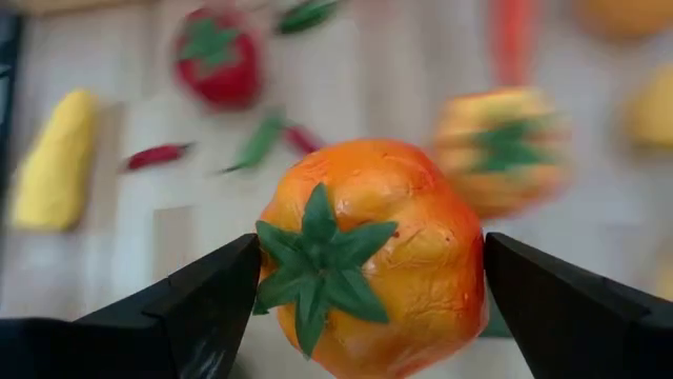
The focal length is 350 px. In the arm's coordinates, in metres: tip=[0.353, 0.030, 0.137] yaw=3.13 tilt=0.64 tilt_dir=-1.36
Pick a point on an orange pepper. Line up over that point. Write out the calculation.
Orange pepper: pixel (368, 264)
Where the gripper would land: (374, 250)
Error right in the picture ≈ 0.000 m
Error up in the picture ≈ -0.006 m
Picture right, in the arm's axes = (cos(yaw), sin(yaw)) = (cos(3.13), sin(3.13)) = (-1.000, 0.012)
Picture up, in the arm's axes = (-sin(yaw), cos(yaw)) = (-0.012, -1.000)
Move = error right × picture right + error up × picture up = 0.000 × (-1.000, 0.012) + (-0.006) × (-0.012, -1.000) = (0.000, 0.006) m
Goal = tip + move = (0.353, 0.030) + (0.000, 0.006) = (0.353, 0.036) m
Distance to move = √(0.000² + 0.006²) = 0.006 m
Lined up before the move (within 0.02 m)? 0.006 < 0.02, so yes
